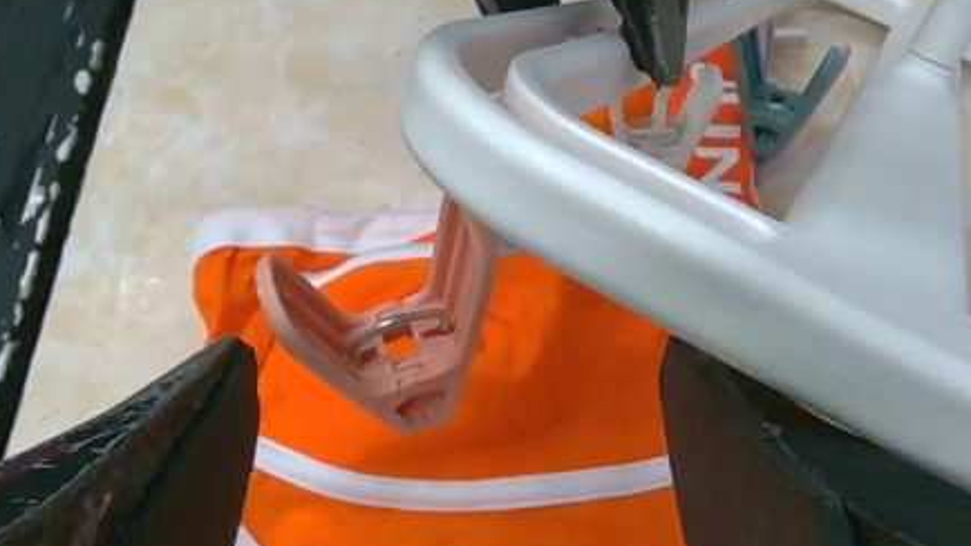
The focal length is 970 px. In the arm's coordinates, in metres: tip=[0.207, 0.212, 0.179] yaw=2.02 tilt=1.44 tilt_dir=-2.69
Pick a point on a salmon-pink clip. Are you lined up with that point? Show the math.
Salmon-pink clip: at (388, 354)
Spot straight below the gripper: (465, 361)
Error right in the picture ≈ -0.012 m
Error up in the picture ≈ 0.003 m
Picture right, in the arm's axes = (cos(yaw), sin(yaw)) = (cos(2.02), sin(2.02)) = (-0.434, 0.901)
Picture up, in the arm's axes = (-sin(yaw), cos(yaw)) = (-0.901, -0.434)
Move = error right · picture right + error up · picture up = -0.012 · (-0.434, 0.901) + 0.003 · (-0.901, -0.434) = (0.003, -0.012) m
New position = tip + move = (0.207, 0.212) + (0.003, -0.012) = (0.210, 0.200) m
Length of the move = √(0.003² + (-0.012)²) = 0.012 m
Lined up (within 0.02 m)? 0.012 < 0.02, so yes
